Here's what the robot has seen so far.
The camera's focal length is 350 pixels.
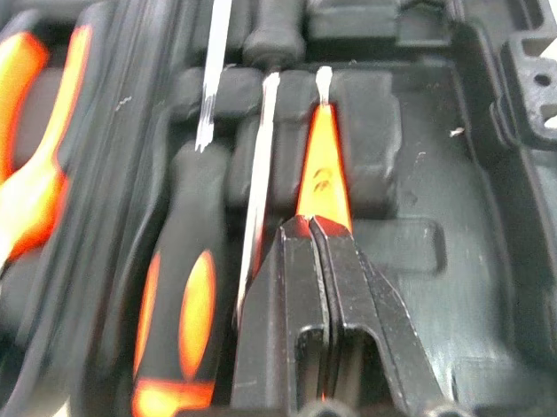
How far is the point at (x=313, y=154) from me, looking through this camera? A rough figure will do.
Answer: 115 mm
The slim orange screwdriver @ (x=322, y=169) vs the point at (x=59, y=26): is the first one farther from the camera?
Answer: no
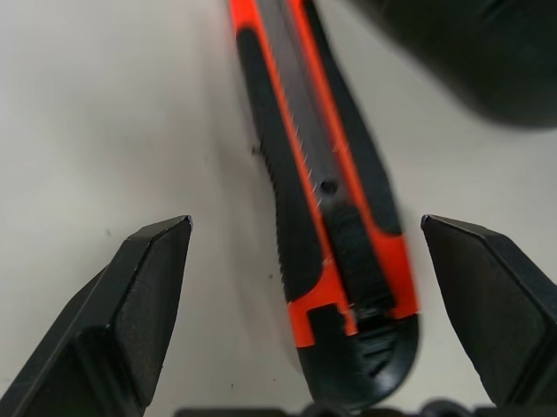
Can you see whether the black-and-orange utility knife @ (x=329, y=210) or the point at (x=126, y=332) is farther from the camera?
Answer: the black-and-orange utility knife @ (x=329, y=210)
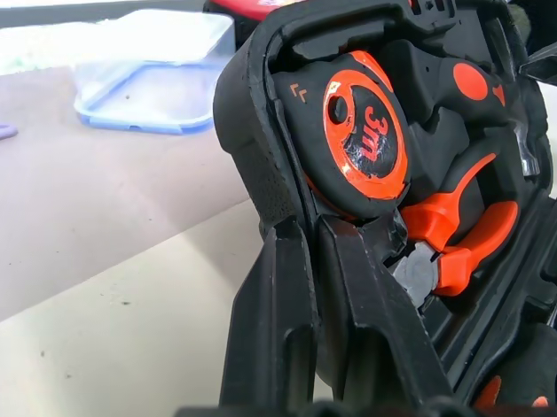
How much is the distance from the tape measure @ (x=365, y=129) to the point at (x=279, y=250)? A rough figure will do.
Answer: 59 mm
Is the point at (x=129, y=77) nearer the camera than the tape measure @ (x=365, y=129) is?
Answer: no
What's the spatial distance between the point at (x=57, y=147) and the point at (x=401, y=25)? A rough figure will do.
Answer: 259 mm
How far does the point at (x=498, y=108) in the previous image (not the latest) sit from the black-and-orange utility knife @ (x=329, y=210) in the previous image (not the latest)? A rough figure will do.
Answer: 75 mm
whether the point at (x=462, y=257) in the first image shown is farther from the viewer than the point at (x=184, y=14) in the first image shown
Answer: no
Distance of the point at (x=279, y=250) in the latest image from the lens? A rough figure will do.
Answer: 76 mm
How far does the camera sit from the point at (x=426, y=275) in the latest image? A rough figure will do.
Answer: 131 mm
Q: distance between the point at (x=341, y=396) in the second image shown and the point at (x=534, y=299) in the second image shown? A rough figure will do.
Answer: 57 mm
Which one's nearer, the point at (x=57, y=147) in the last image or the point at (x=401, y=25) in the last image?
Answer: the point at (x=401, y=25) in the last image
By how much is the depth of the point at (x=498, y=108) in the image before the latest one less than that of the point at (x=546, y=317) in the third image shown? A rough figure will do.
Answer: 27 mm
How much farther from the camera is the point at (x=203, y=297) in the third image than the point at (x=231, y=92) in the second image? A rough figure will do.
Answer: 49 mm
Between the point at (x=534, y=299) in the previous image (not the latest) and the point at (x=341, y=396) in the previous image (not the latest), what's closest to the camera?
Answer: the point at (x=534, y=299) in the previous image (not the latest)
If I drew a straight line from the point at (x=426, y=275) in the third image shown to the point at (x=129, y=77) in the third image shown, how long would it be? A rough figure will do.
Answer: 322 mm
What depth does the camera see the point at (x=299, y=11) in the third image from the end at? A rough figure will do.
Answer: 136 mm
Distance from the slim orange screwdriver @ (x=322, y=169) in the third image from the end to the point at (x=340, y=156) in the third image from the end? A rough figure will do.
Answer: 8 mm
